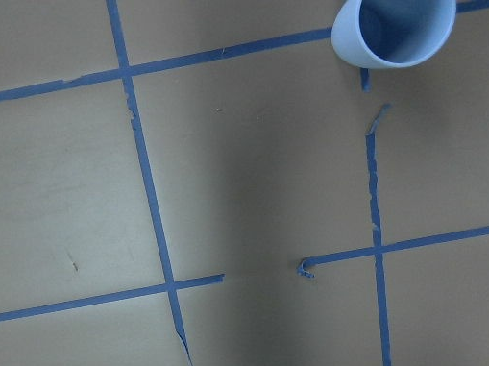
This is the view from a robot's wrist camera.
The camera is 499 mm above the table.
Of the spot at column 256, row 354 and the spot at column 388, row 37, the spot at column 256, row 354 is lower.
